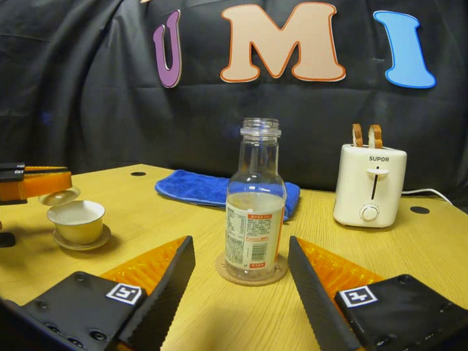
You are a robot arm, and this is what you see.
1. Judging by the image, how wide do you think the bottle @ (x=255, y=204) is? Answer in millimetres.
Roughly 53 mm.
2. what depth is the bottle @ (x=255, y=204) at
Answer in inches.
It's about 6.9 in away.
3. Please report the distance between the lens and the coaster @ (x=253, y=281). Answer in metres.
Roughly 0.187 m.
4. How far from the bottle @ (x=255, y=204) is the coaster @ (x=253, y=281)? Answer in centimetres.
~10.7 cm
